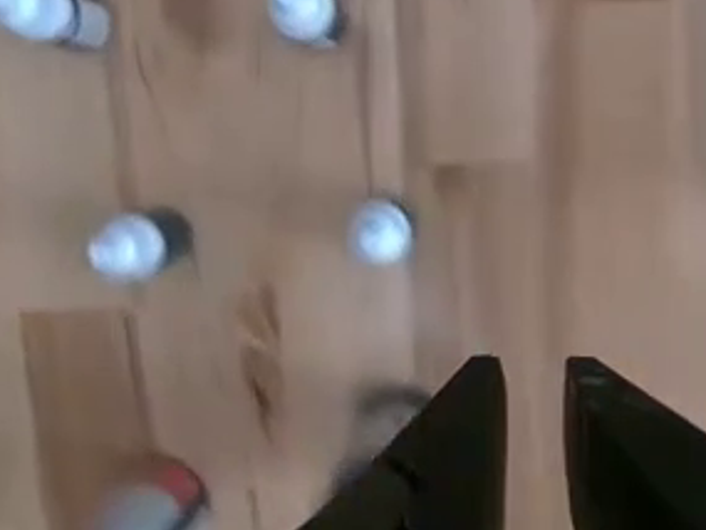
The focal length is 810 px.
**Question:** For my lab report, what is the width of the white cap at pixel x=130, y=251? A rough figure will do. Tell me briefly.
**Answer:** Best guess: 2 centimeters.

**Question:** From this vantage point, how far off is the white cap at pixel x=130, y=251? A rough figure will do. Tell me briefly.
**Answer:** I'd say 23 centimeters.

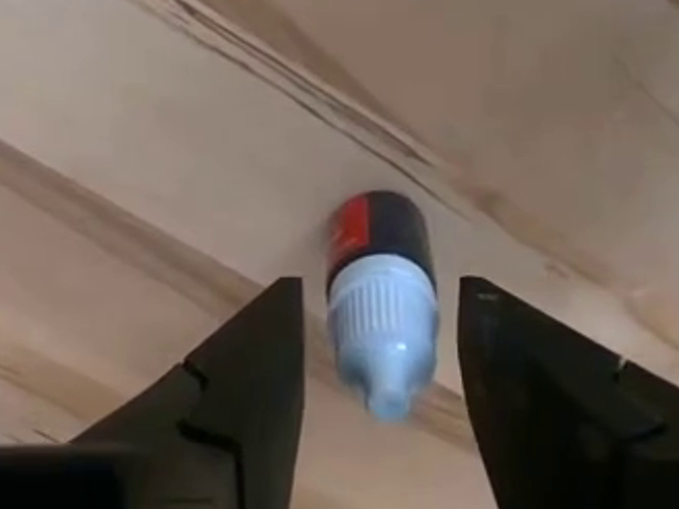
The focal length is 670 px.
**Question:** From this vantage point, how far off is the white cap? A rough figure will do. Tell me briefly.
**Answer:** I'd say 10 centimeters.

